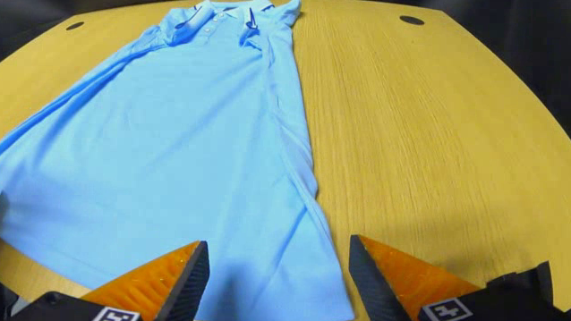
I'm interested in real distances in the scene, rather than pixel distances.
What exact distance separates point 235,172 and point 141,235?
0.097m

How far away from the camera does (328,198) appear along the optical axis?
0.710 ft

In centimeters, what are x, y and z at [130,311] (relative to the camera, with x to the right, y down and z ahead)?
(-5.4, 6.5, 7.9)

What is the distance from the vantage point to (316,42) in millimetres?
406

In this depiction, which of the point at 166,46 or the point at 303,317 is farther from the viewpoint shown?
the point at 166,46

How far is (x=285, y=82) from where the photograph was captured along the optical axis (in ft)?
1.046

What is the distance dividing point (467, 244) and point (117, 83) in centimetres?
43.2

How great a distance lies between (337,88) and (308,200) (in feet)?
0.570

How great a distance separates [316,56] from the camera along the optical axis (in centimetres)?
37.1

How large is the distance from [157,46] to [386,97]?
350mm

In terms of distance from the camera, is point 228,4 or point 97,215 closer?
point 97,215

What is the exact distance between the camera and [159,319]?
0.254 ft

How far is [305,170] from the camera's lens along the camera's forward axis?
23.2cm

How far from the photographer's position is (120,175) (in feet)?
0.737

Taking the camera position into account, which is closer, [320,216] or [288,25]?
[320,216]

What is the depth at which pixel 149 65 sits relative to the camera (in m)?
0.349

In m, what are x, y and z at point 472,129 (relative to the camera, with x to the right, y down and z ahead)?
(0.210, -0.032, 0.270)
